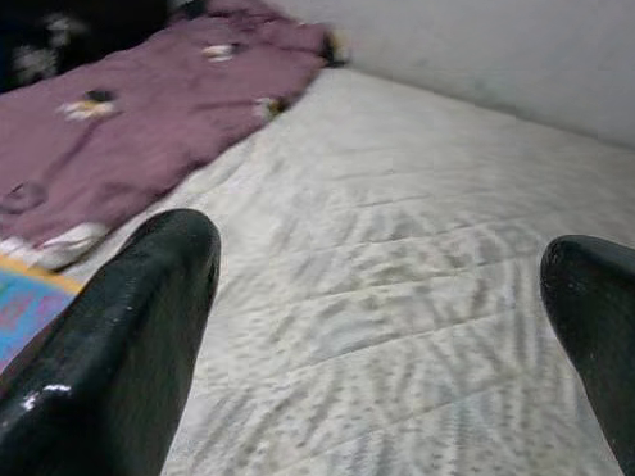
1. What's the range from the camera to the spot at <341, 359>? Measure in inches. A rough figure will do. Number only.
23
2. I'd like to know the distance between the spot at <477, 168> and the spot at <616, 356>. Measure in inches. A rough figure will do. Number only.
41
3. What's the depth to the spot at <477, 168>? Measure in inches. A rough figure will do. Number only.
42
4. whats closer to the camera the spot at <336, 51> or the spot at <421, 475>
spot at <421, 475>
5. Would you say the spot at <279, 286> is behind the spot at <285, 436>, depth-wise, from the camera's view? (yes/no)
yes
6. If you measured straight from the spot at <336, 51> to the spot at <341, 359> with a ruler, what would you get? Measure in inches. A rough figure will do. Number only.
43
